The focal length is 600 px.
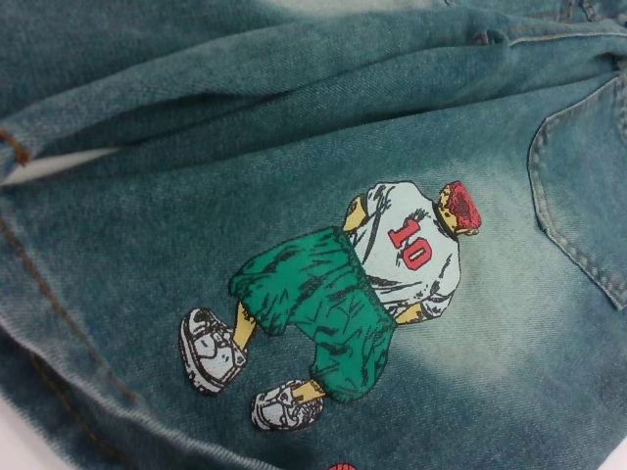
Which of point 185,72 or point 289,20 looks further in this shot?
point 289,20

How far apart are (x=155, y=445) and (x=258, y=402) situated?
0.108 feet

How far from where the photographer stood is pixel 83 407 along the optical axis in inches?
6.27

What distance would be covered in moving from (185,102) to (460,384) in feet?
0.486

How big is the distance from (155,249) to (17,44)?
73 millimetres

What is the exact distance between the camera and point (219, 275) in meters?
0.189

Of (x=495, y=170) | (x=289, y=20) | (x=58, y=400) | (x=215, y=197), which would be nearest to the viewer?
(x=58, y=400)

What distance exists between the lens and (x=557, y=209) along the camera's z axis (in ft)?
1.048

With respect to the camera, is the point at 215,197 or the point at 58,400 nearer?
the point at 58,400

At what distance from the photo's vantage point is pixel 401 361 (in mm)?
222

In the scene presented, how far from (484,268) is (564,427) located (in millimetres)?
75

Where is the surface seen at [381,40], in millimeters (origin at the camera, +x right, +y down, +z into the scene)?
(30, -80, 242)

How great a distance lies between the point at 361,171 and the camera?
232mm

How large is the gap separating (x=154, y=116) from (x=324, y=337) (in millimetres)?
92

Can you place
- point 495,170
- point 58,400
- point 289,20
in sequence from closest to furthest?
point 58,400, point 289,20, point 495,170

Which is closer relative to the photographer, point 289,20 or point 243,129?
point 243,129

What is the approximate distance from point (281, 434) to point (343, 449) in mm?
24

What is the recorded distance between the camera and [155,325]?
172 mm

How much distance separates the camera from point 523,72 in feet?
1.022

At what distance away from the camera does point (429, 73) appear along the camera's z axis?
0.836ft

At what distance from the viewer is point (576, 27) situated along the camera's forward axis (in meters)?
0.358

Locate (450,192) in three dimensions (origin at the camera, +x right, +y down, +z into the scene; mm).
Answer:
(65, -21, 273)

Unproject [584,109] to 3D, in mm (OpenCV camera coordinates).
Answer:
(163, -77, 354)
